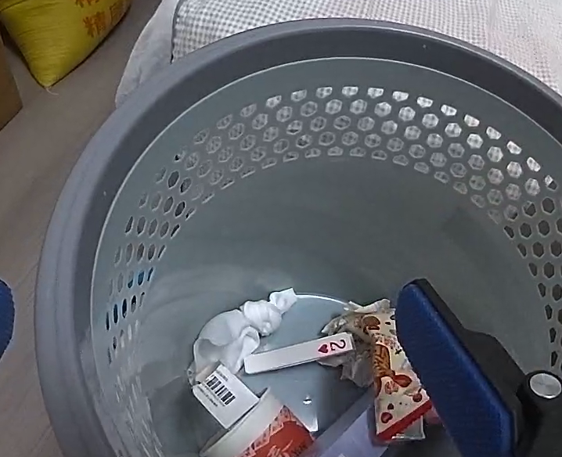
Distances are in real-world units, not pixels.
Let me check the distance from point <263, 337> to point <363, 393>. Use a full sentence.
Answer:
Measured in 3D, the distance from point <263, 337> to point <363, 393> is 10cm.
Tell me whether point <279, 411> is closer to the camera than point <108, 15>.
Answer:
yes
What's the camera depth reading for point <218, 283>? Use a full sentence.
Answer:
The range from the camera to point <218, 283> is 32cm.
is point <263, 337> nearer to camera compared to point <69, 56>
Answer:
yes
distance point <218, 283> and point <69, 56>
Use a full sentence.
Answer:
The vector from point <218, 283> to point <69, 56> has a length of 95cm.
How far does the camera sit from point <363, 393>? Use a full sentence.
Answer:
The camera sees point <363, 393> at a depth of 37cm.
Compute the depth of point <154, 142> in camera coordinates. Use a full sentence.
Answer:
Point <154, 142> appears at a camera distance of 19cm.
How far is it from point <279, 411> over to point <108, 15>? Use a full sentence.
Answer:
Measured point to point, point <279, 411> and point <108, 15> are 106cm apart.
